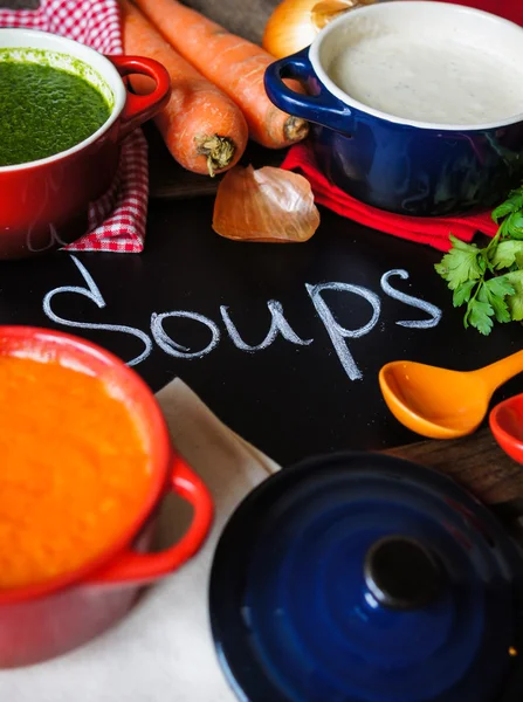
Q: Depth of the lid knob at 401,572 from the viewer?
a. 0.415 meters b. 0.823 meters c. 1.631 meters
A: a. 0.415 meters
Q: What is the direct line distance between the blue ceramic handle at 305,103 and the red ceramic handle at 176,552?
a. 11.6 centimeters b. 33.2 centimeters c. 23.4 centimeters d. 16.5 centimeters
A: c. 23.4 centimeters
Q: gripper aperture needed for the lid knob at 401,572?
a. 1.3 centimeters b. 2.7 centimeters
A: b. 2.7 centimeters
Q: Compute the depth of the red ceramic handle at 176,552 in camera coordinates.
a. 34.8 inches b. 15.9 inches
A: b. 15.9 inches
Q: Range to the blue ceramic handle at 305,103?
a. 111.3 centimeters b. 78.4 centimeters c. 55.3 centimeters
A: c. 55.3 centimeters
